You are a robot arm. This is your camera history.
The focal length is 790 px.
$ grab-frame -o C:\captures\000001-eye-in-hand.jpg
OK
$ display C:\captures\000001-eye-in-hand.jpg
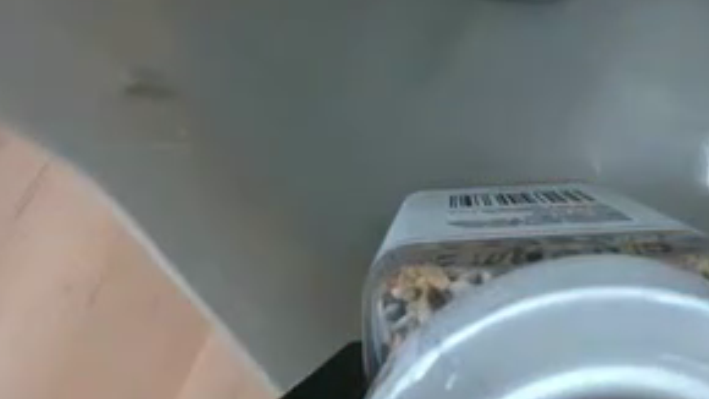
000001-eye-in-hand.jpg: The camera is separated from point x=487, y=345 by 6.1 centimeters.
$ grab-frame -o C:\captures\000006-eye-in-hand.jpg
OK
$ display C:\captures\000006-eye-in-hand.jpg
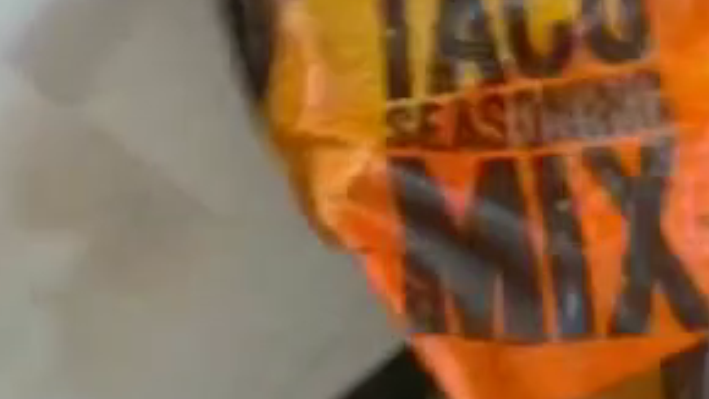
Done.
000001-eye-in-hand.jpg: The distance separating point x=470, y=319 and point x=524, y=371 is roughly 0.6 centimeters.
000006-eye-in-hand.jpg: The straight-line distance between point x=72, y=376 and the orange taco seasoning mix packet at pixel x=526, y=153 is 7.6 centimeters.
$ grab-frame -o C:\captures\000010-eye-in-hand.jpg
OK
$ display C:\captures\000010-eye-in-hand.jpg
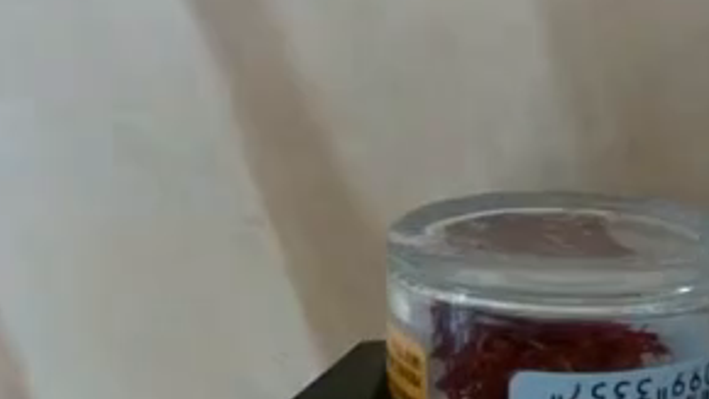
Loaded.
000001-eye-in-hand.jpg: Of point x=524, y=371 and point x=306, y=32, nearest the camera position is point x=524, y=371.
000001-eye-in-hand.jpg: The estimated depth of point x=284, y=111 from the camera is 17.9 centimeters.
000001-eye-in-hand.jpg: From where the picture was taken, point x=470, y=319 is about 6.2 centimeters away.
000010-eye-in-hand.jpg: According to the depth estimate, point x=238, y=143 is 11.8 centimeters from the camera.
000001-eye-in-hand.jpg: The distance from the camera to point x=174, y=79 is 17.7 centimeters.
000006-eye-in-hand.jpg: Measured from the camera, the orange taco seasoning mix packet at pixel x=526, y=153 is 7.9 centimeters away.
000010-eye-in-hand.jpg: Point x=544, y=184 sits 11.6 centimeters from the camera.
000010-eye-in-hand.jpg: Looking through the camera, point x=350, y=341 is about 12.4 centimeters away.
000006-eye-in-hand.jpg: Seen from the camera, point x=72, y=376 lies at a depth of 11.9 centimeters.
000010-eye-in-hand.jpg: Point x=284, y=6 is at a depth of 11.4 centimeters.
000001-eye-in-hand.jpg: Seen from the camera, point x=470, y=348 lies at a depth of 6.1 centimeters.
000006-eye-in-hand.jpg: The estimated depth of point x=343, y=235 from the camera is 8.5 centimeters.
